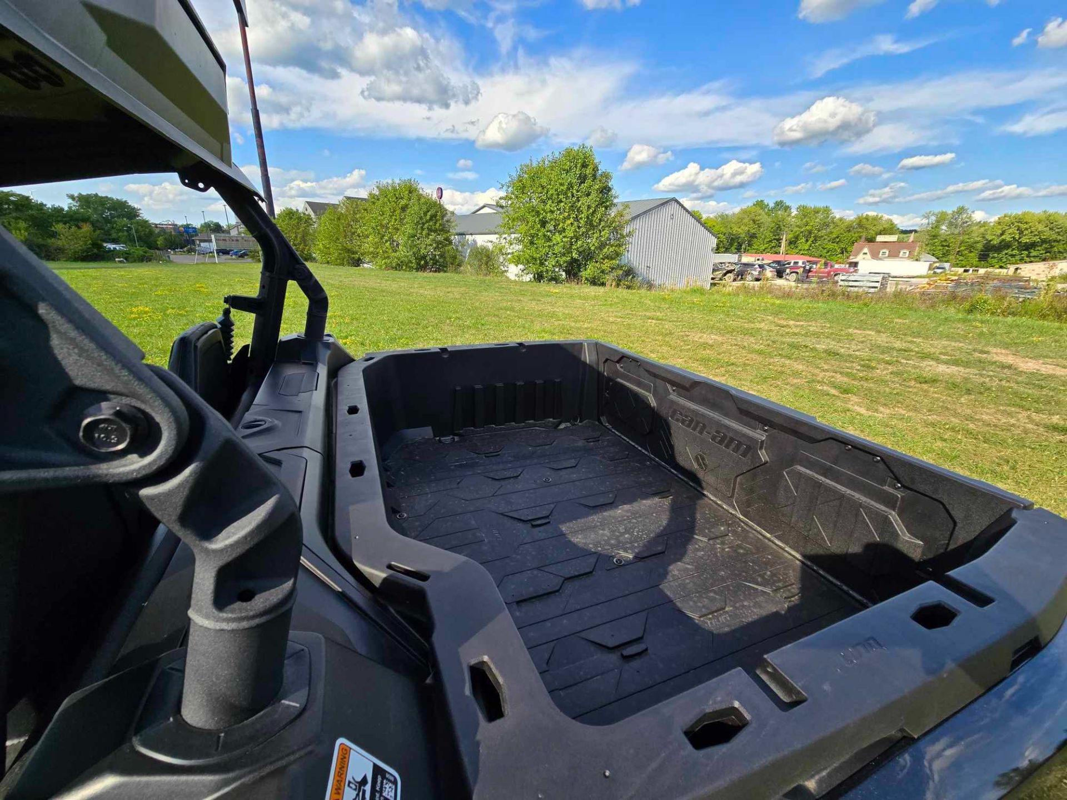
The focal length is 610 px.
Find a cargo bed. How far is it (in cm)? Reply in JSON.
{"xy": [605, 562], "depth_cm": 147.4}
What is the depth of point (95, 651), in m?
1.27
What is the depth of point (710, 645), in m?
1.41
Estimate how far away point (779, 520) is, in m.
1.49
